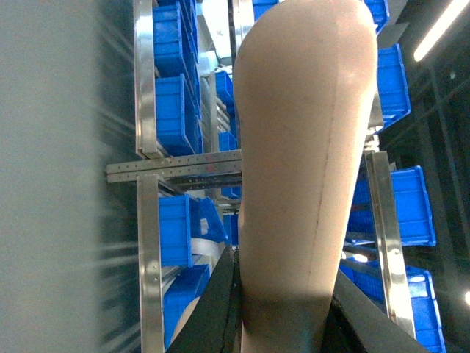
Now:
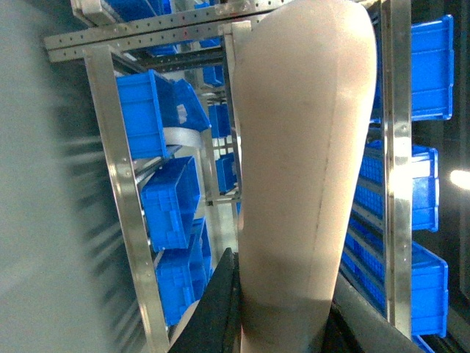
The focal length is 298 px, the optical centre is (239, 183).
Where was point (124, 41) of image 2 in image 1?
[168, 170]
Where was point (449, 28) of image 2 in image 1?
[420, 175]
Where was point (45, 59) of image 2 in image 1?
[104, 180]
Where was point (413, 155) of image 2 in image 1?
[409, 275]
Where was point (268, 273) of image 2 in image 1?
moved
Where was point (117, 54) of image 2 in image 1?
[161, 179]
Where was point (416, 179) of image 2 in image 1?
[415, 299]
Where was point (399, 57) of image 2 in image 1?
[384, 194]
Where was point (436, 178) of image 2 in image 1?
[434, 298]
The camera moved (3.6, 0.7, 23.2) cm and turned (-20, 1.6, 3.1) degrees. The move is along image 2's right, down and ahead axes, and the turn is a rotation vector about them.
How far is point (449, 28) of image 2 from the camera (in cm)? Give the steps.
Same point in image 1: (420, 175)
Lens distortion: small
With the camera's turn undone = (420, 175) rotated by (20, -1.6, -3.1) degrees = (419, 56)
Parallax in x = 419 − 449 = -30 px
Pixels from centre = 419 − 239 = 180 px
Depth = (focal length × move right − pixels from centre × move ahead) / parallax = (298 × 3.6 − 180 × 23.2) / (-30) = (1072.8 − 4176) / (-30) = -3103.2 / (-30) = 103.4 cm
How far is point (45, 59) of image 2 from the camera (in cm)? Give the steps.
Same point in image 1: (104, 180)
Lens distortion: small
With the camera's turn undone = (104, 180) rotated by (20, -1.6, -3.1) degrees = (82, 79)
Parallax in x = 82 − 45 = 37 px
Pixels from centre = 82 − 239 = -157 px
Depth = (focal length × move right − pixels from centre × move ahead) / parallax = (298 × 3.6 − (-157) × 23.2) / 37 = (1072.8 − (-3642.4)) / 37 = 4715.2 / 37 = 127.4 cm
